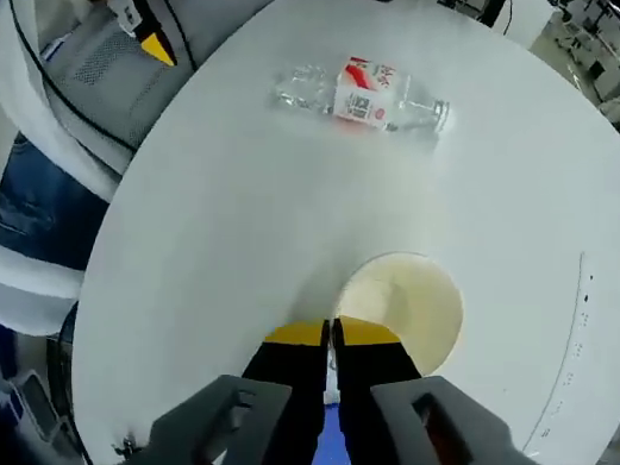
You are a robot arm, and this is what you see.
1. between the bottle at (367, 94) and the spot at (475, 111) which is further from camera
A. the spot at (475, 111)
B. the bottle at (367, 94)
A
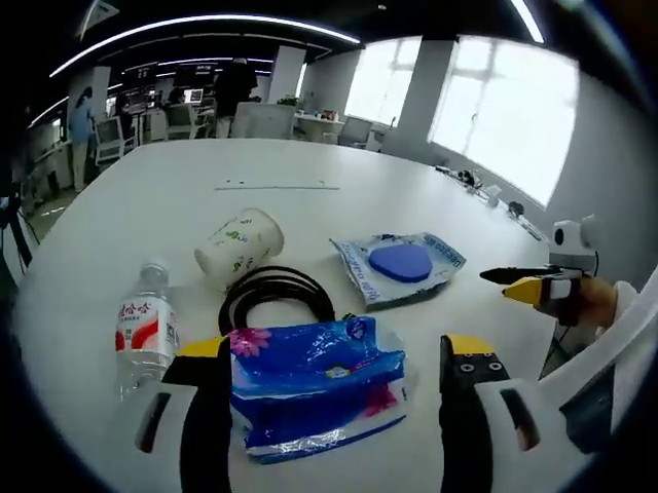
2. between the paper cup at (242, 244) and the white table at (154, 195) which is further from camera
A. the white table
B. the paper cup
A
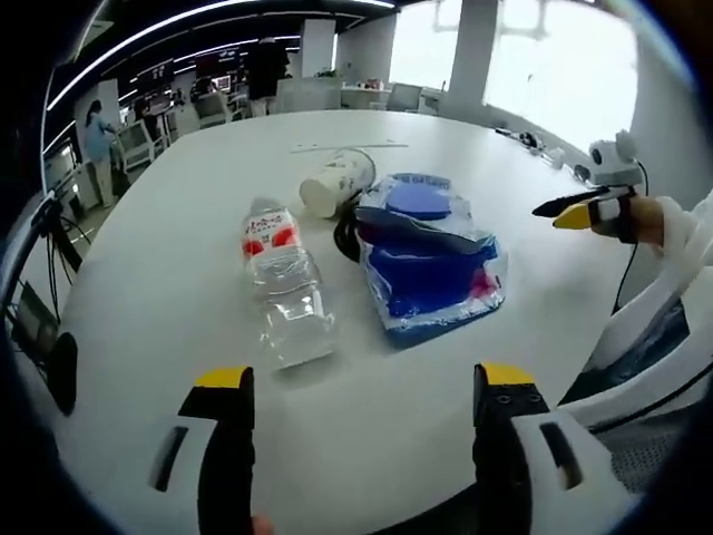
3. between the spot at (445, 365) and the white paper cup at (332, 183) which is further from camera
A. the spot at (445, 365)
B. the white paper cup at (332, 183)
B
